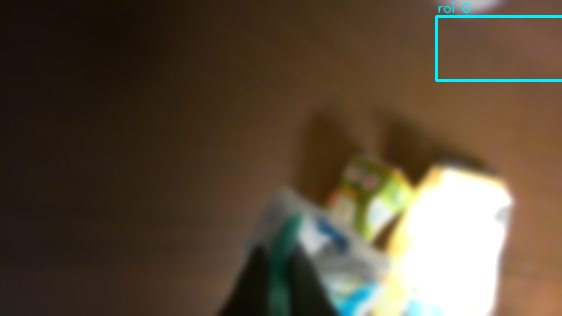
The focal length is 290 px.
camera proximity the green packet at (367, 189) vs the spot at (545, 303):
green packet at (367, 189)
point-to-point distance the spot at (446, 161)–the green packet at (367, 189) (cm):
13.2
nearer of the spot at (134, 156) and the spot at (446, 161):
spot at (134, 156)
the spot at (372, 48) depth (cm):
25.7
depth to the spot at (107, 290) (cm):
21.1
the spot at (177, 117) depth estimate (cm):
21.2
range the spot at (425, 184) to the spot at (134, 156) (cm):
23.8
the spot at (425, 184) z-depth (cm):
24.9
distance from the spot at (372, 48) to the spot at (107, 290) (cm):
29.4
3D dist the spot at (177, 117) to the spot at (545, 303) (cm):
52.2
